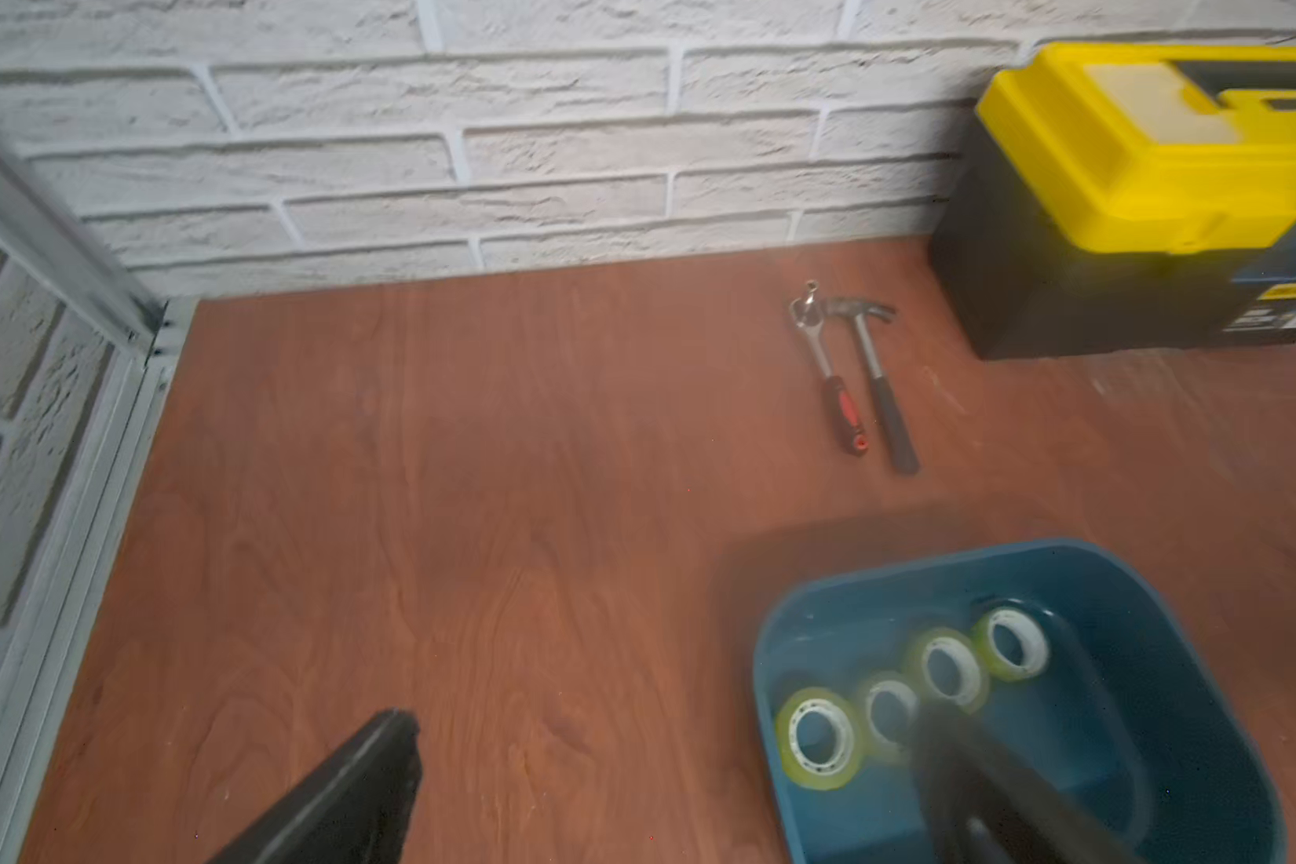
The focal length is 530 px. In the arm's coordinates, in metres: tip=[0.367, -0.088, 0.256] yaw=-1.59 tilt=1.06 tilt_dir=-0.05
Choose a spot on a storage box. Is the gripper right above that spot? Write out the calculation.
Storage box: pixel (1196, 195)
Spot straight below the gripper: (648, 776)
Gap right in the picture ≈ 0.327 m
Gap up in the picture ≈ 0.276 m
Picture right, in the arm's axes = (cos(yaw), sin(yaw)) = (cos(-1.59), sin(-1.59)) = (-0.019, -1.000)
Picture up, in the arm's axes = (-sin(yaw), cos(yaw)) = (1.000, -0.019)
Move = gap right · picture right + gap up · picture up = 0.327 · (-0.019, -1.000) + 0.276 · (1.000, -0.019) = (0.270, -0.332) m
New position = tip + move = (0.367, -0.088) + (0.270, -0.332) = (0.637, -0.420) m
Length of the move = √(0.270² + (-0.332)²) = 0.428 m
Lined up (within 0.02 m)? 0.428 ≥ 0.02, so no
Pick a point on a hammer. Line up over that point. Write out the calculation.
Hammer: pixel (851, 309)
Spot straight below the gripper: (648, 776)
Gap right in the picture ≈ 0.176 m
Gap up in the picture ≈ 0.335 m
Picture right, in the arm's axes = (cos(yaw), sin(yaw)) = (cos(-1.59), sin(-1.59)) = (-0.019, -1.000)
Picture up, in the arm's axes = (-sin(yaw), cos(yaw)) = (1.000, -0.019)
Move = gap right · picture right + gap up · picture up = 0.176 · (-0.019, -1.000) + 0.335 · (1.000, -0.019) = (0.332, -0.182) m
New position = tip + move = (0.367, -0.088) + (0.332, -0.182) = (0.699, -0.270) m
Length of the move = √(0.332² + (-0.182)²) = 0.379 m
Lined up before the move (within 0.02 m)? 0.379 ≥ 0.02, so no
